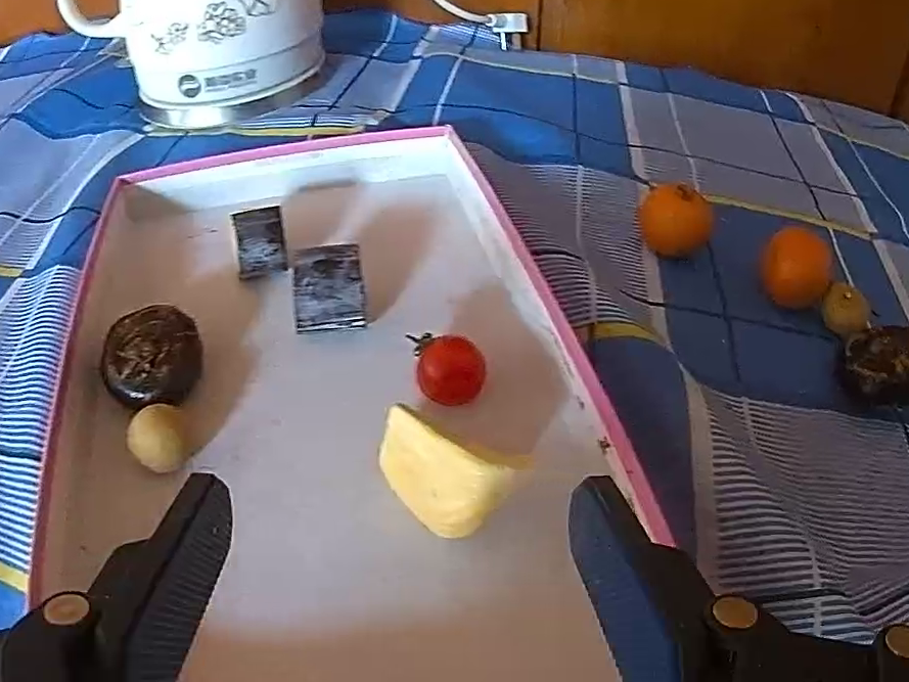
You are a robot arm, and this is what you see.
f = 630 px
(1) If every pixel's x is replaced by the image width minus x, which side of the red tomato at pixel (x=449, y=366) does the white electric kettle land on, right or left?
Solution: right
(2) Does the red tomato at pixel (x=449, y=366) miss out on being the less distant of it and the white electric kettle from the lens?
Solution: no
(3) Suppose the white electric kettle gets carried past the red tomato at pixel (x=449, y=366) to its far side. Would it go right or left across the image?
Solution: right
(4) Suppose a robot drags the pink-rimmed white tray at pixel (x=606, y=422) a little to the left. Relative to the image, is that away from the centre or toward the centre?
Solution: toward the centre
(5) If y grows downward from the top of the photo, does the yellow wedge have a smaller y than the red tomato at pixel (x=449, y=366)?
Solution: no
